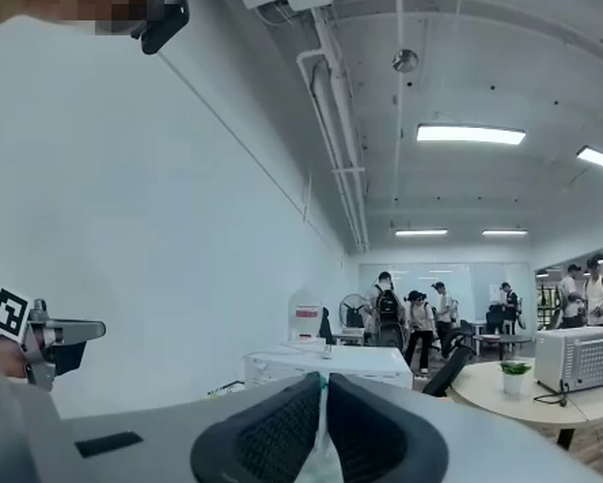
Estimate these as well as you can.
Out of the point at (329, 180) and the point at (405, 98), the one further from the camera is the point at (329, 180).
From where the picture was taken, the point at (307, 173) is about 2.62 meters away.
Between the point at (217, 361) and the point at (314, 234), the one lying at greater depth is the point at (314, 234).
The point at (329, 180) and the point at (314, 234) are 1.52 meters apart.
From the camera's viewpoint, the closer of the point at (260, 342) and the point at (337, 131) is the point at (260, 342).
